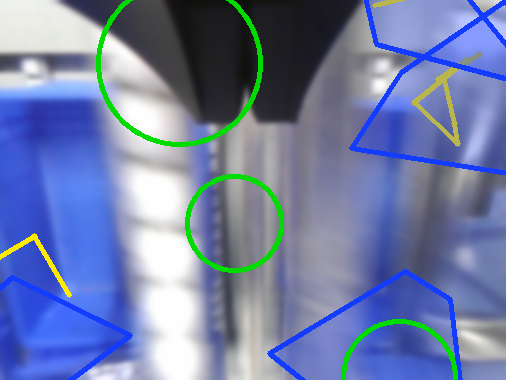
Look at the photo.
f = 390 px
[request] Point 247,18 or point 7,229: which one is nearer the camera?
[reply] point 247,18
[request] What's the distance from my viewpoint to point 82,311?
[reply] 77.7 cm
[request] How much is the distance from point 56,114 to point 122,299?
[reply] 38.2 cm
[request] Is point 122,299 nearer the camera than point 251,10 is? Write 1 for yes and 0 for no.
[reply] 0
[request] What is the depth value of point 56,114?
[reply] 69.5 cm
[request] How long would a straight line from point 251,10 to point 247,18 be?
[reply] 0.2 cm
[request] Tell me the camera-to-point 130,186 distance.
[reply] 23.3 cm
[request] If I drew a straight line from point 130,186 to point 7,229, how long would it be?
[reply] 52.1 cm
